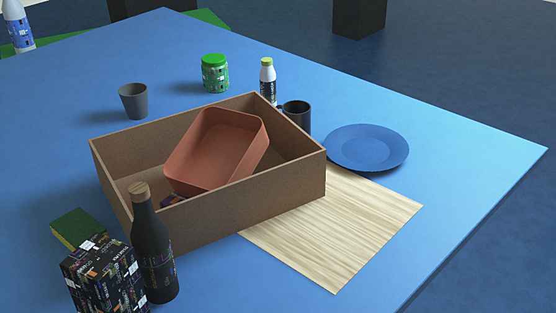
What's the distance to the plate at (366, 147) from the camera position?
A: 262 cm
B: 125 cm
B
Tell me which of the spot at (291, 204) and the cup at (134, 102) is more distant from the lens.
A: the cup at (134, 102)
B: the spot at (291, 204)
A
The bottle at (152, 248): more than 170 cm from the lens or not?
A: No
B: Yes
A
depth from camera for the spot at (209, 76)
A: 147 cm
B: 75 cm
A
